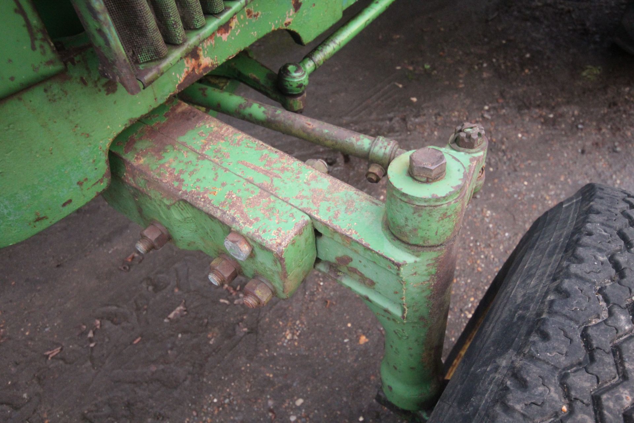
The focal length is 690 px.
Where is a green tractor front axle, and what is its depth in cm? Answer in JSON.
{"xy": [309, 224], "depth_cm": 71.2}
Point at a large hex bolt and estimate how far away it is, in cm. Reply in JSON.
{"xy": [427, 165], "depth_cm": 63.4}
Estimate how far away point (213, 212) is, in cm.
72.2
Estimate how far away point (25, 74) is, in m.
0.647
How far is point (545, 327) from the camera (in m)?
0.676
